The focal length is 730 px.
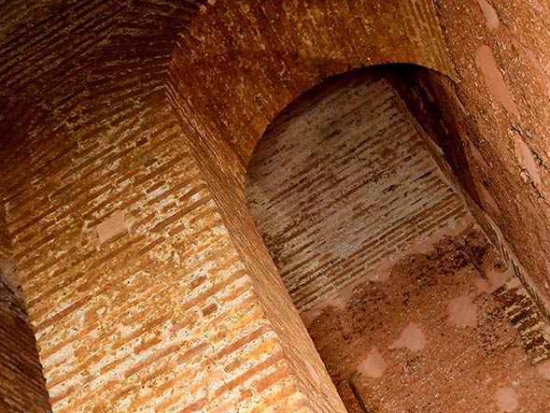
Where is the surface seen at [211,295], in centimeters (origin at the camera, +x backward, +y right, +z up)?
(-266, -22, -32)

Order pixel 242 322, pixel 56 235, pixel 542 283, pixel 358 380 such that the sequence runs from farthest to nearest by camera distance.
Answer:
1. pixel 358 380
2. pixel 542 283
3. pixel 56 235
4. pixel 242 322

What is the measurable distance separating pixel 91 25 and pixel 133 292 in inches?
45.7

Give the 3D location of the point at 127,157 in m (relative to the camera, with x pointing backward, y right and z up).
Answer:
(-3.16, -0.60, 0.20)

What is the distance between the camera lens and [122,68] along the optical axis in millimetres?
3318

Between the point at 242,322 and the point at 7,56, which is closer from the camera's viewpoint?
the point at 242,322

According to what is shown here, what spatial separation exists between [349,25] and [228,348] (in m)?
1.75

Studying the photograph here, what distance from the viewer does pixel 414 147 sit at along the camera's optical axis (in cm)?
551

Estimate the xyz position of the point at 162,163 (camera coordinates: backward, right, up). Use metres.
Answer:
(-3.06, -0.44, 0.17)

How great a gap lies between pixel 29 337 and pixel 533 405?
3.47m

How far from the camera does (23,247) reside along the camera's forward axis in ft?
10.5

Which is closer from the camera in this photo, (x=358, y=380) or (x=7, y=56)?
(x=7, y=56)

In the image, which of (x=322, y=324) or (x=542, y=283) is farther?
(x=322, y=324)

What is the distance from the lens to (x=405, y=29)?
350 cm

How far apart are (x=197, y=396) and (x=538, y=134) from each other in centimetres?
162

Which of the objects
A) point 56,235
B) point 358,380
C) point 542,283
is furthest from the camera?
point 358,380

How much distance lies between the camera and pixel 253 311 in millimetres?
2550

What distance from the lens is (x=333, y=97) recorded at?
5515mm

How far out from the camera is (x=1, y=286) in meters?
5.06

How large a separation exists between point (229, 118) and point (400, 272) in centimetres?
234

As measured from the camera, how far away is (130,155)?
3.16 m

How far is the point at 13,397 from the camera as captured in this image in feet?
15.9

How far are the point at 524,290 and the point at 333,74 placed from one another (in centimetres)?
219
